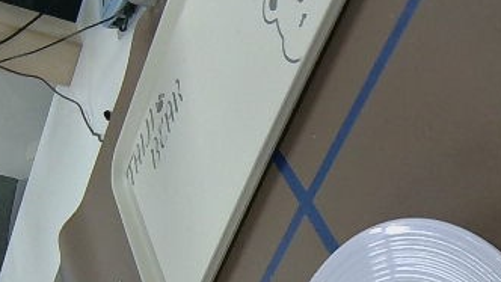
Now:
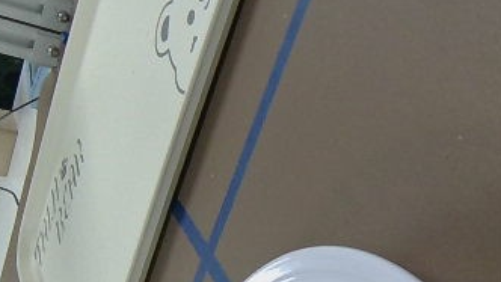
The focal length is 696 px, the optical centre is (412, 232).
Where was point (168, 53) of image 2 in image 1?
[276, 22]
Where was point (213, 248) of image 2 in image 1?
[312, 196]
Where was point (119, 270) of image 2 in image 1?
[219, 201]
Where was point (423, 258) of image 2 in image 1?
[496, 231]
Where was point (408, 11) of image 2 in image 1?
[500, 37]
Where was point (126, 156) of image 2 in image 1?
[228, 104]
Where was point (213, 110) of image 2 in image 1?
[318, 81]
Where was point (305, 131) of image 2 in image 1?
[403, 116]
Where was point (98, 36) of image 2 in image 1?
out of view
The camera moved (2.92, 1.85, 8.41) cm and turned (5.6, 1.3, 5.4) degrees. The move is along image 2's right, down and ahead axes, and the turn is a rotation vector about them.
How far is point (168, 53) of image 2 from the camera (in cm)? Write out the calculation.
In image 1: (276, 22)
Lens distortion: small
Corrected for the turn = (276, 22) rotated by (-5.6, -1.3, -5.4) degrees = (247, 107)
Disparity in x = 247 - 168 = 79 px
Pixels from centre = 247 - 412 = -165 px
Depth = (focal length * move right - pixels from centre * move ahead) / disparity = (696 * 2.92 - (-165) * 8.41) / 79 = (2032.32 - (-1387.65)) / 79 = 3419.97 / 79 = 43.3 cm
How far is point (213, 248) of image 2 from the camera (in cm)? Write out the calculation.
In image 1: (312, 196)
Lens distortion: small
Corrected for the turn = (312, 196) rotated by (-5.6, -1.3, -5.4) degrees = (296, 274)
Disparity in x = 296 - 213 = 83 px
Pixels from centre = 296 - 412 = -116 px
Depth = (focal length * move right - pixels from centre * move ahead) / disparity = (696 * 2.92 - (-116) * 8.41) / 83 = (2032.32 - (-975.56)) / 83 = 3007.88 / 83 = 36.2 cm
